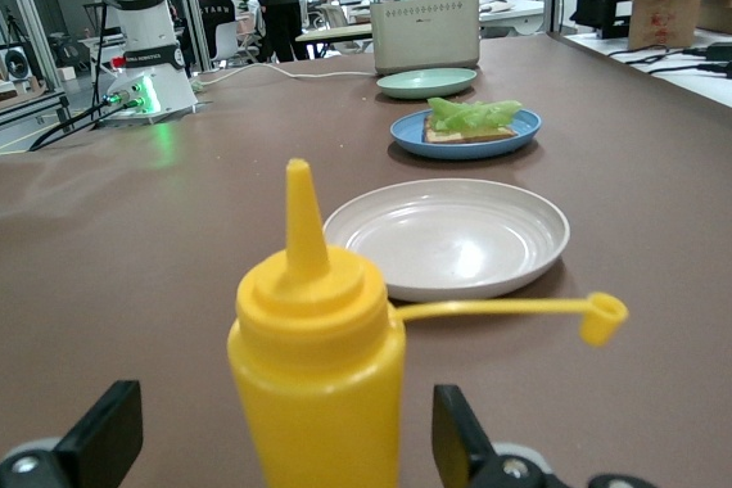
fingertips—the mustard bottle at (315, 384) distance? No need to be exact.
6 centimetres
